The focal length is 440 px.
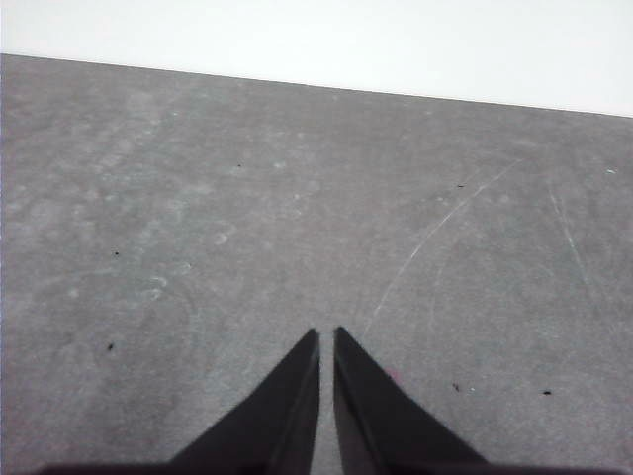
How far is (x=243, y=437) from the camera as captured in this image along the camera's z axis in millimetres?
72

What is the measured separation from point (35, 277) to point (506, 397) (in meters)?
0.304

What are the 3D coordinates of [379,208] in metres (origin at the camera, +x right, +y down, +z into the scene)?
(0.051, -0.026, 0.412)

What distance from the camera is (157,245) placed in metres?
0.335

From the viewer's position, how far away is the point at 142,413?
0.226m

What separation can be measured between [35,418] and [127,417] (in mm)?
43

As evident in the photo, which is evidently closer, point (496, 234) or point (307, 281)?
point (307, 281)

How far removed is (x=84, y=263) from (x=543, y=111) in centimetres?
66.8

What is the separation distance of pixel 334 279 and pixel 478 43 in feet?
1.602

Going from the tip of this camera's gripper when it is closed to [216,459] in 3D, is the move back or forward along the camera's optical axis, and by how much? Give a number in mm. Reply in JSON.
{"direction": "back", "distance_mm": 56}

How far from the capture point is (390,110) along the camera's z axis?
24.96 inches

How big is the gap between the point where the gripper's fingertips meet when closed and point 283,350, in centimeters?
15.1

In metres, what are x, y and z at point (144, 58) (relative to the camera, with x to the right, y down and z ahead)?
(-0.269, -0.266, 0.671)

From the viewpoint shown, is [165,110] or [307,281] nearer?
[307,281]

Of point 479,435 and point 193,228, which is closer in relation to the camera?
point 479,435

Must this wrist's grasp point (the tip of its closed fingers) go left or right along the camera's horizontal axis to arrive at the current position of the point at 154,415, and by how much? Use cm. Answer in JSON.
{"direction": "left", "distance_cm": 8.6}

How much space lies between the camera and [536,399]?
10.11 inches

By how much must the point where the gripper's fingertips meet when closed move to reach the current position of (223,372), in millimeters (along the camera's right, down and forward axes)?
(-58, 47, 127)

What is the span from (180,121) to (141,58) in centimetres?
22.0

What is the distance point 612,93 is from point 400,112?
0.331 meters

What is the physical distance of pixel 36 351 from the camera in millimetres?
249

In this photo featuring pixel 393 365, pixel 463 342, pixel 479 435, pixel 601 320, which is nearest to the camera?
pixel 479 435

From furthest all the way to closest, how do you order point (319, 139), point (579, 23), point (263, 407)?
point (579, 23), point (319, 139), point (263, 407)

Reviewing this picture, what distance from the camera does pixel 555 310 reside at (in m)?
0.321

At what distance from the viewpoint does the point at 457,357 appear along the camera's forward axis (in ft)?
0.904

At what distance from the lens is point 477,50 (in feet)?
2.119

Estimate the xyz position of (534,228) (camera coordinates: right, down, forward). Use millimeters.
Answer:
(192, -7, 409)
